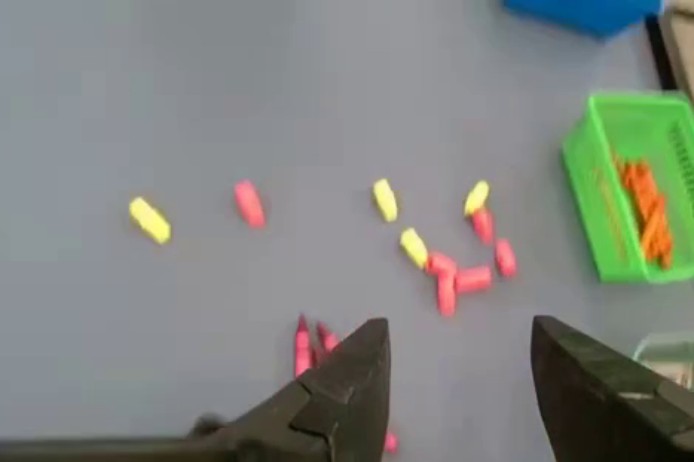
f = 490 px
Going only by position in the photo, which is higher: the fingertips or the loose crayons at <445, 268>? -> the loose crayons at <445, 268>
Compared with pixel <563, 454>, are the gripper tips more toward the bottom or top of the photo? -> top
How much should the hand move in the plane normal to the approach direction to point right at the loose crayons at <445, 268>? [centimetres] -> right 1.1 cm, then down 6.5 cm
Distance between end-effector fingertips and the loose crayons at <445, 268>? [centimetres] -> approximately 23.2 cm
